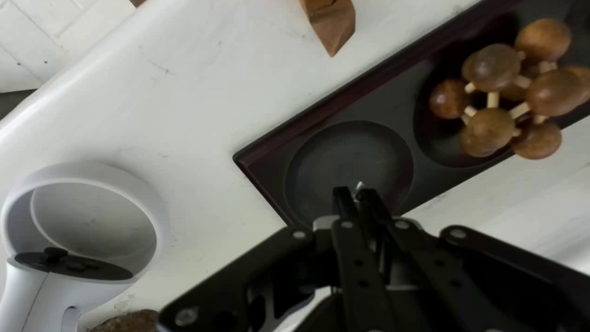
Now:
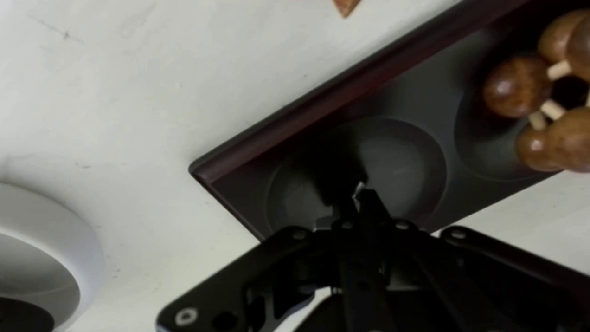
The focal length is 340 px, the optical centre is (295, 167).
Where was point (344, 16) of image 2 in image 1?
[331, 56]
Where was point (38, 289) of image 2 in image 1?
[118, 254]
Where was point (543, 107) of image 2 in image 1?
[465, 110]
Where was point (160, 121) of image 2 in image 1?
[215, 125]
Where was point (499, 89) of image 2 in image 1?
[438, 100]
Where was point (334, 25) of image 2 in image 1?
[325, 62]
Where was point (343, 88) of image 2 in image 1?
[334, 101]
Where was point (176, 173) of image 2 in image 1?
[224, 162]
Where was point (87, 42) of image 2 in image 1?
[177, 75]
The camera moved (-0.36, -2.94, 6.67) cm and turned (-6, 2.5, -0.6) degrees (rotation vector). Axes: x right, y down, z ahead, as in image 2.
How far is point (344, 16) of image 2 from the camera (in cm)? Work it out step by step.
Match in image 1: (331, 56)
Lens distortion: small
With the camera's turn undone = (331, 56) rotated by (6, -2.5, 0.6) degrees = (319, 16)
Shift in x = 319 − 344 = -25 px
Pixels from centre = 319 − 295 = 24 px
Depth = (focal length × move right − pixels from centre × move ahead) / shift = (340 × (-0.36) − 24 × 6.67) / (-25) = (-122.4 − 160.08) / (-25) = -282.48 / (-25) = 11.3 cm
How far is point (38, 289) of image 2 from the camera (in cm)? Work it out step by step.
Match in image 1: (118, 254)
Lens distortion: small
With the camera's turn undone = (118, 254) rotated by (6, -2.5, 0.6) degrees = (102, 217)
Shift in y = 217 − 289 = -72 px
Pixels from centre = 217 − 167 = 50 px
Depth = (focal length × move down − pixels from centre × move ahead) / shift = (340 × (-2.94) − 50 × 6.67) / (-72) = (-999.6 − 333.5) / (-72) = -1333.1 / (-72) = 18.5 cm
